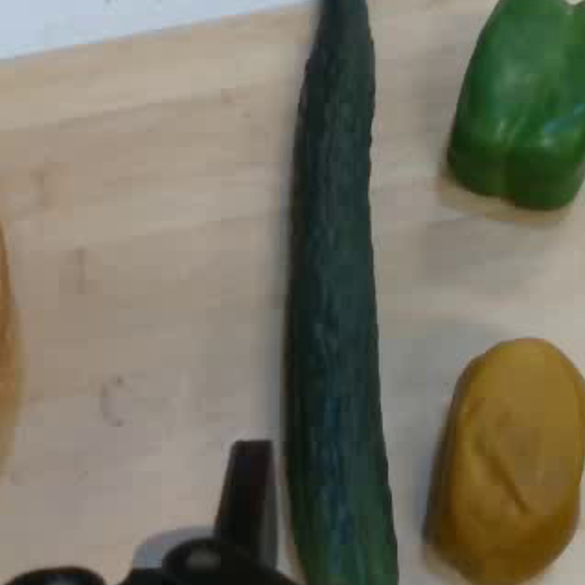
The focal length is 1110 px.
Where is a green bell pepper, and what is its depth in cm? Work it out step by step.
Position in the image: (543, 92)
Endpoints: (507, 199), (572, 4)
Span in the image = sqrt((572 - 507)^2 + (199 - 4)^2) = 206 px
Actual span ≈ 8.7 cm
Distance = focal length * actual span / span in the image = 1110 * 8.7 / 206 = 46.9 cm
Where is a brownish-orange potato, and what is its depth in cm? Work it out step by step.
Position in the image: (512, 462)
Endpoints: (438, 452), (582, 472)
Span in the image = sqrt((582 - 438)^2 + (472 - 452)^2) = 145 px
Actual span ≈ 5.2 cm
Distance = focal length * actual span / span in the image = 1110 * 5.2 / 145 = 39.8 cm
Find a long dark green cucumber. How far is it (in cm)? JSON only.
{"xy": [337, 282], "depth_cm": 45.0}
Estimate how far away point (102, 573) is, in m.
0.441
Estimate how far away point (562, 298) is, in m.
0.484
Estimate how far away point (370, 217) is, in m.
0.510
